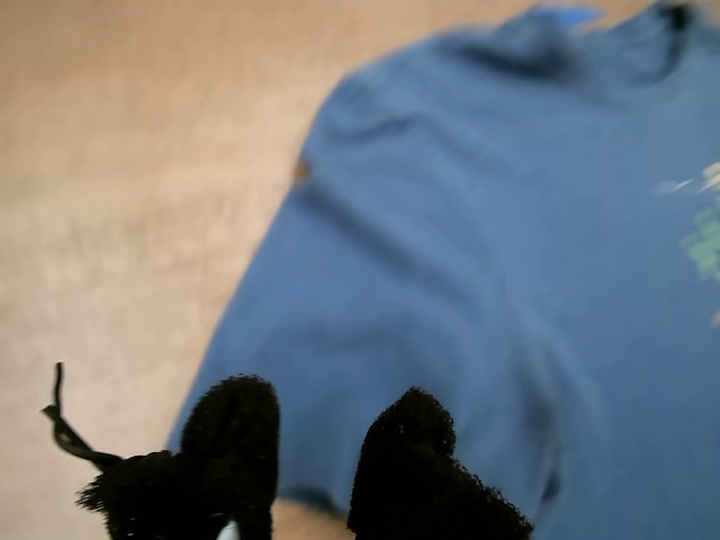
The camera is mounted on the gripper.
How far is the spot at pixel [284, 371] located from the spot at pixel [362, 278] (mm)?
Approx. 60 millimetres

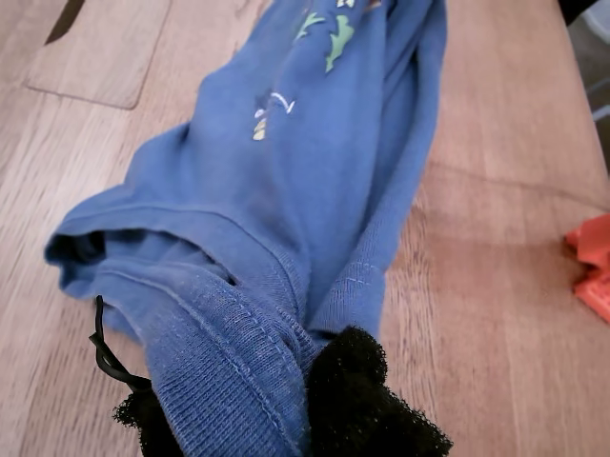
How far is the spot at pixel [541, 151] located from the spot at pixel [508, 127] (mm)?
Approx. 49 millimetres

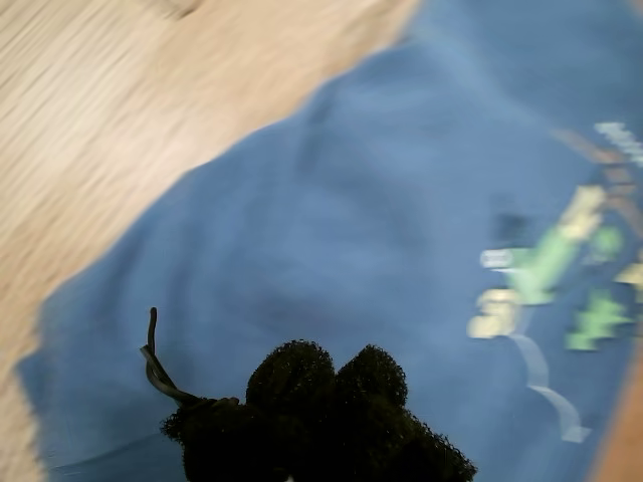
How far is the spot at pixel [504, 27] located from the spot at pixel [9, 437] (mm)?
Approx. 301 millimetres

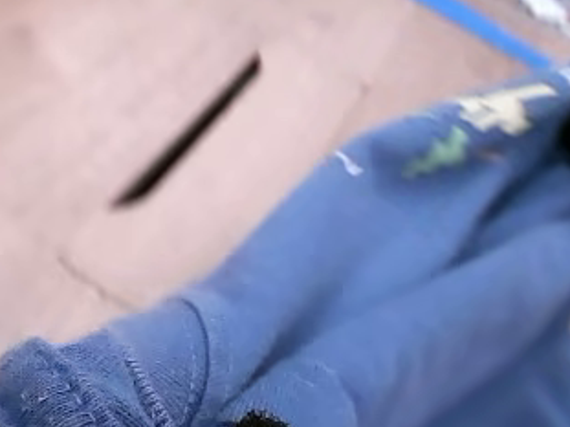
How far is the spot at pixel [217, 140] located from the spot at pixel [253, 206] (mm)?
Approx. 55 millimetres

